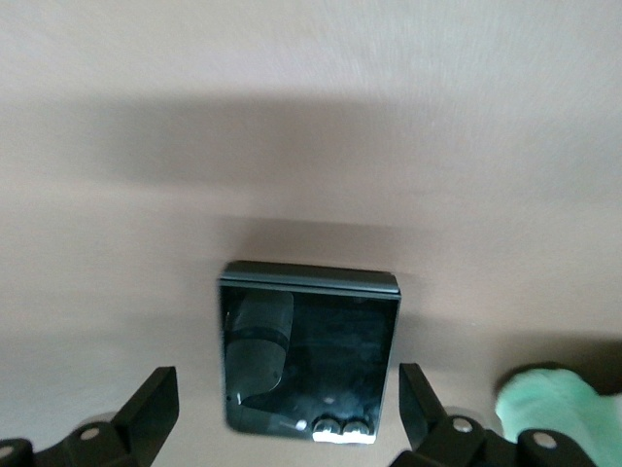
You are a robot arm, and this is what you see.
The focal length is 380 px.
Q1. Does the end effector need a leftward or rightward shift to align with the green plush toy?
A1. right

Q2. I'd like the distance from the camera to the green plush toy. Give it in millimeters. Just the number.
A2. 148

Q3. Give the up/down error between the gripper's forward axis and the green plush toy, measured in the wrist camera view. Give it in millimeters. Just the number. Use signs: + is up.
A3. -4

